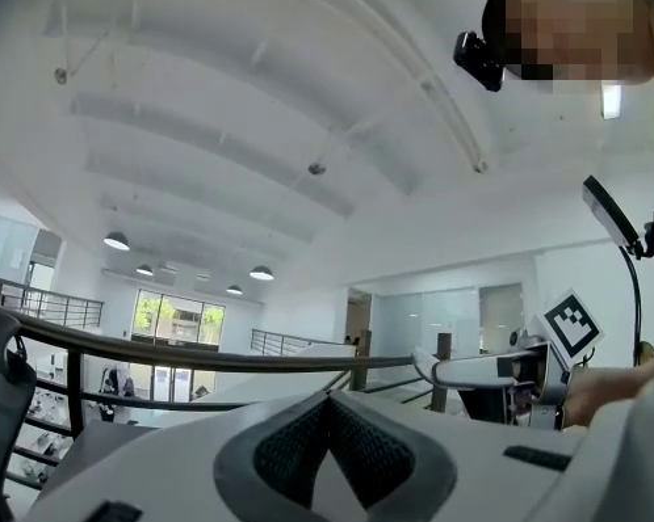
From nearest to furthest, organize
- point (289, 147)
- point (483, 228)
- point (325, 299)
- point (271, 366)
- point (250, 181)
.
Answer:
1. point (271, 366)
2. point (483, 228)
3. point (289, 147)
4. point (250, 181)
5. point (325, 299)

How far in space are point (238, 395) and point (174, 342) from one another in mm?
6240

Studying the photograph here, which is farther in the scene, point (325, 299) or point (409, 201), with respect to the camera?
point (325, 299)

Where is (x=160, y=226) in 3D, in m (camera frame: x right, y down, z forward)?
(-4.743, -1.149, 4.813)

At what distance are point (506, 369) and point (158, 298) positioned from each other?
8.611 meters

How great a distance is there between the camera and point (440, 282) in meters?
4.018

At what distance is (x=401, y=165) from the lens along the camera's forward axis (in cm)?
300.9

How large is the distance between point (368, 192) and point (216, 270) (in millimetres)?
5848

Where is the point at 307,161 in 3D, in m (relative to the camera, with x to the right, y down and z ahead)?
(-0.325, -1.707, 3.295)

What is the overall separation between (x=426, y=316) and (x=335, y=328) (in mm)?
2287

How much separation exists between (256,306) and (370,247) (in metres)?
5.449

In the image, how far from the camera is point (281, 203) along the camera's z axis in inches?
174.84

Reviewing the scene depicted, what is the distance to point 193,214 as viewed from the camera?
4.649 metres

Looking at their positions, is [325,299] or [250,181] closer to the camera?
[250,181]

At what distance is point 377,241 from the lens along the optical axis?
3673 millimetres

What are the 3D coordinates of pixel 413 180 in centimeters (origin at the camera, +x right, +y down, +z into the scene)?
(146.8, -143.3, 323.1)

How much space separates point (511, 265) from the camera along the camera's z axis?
2.673 m

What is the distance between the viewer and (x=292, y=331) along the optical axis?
5.542 metres

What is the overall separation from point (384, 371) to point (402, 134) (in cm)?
546.9

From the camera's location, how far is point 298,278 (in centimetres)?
554.5

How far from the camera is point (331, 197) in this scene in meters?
4.130

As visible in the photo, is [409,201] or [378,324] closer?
[409,201]

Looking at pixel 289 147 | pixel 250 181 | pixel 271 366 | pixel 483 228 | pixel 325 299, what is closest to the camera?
pixel 271 366
